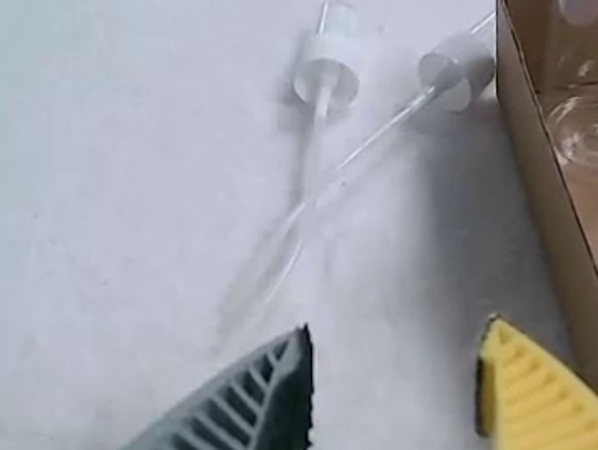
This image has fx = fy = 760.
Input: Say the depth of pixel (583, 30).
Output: Approximately 19 centimeters.
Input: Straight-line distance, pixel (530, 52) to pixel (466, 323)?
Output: Approximately 9 centimeters.
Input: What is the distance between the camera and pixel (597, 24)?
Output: Approximately 19 centimeters.
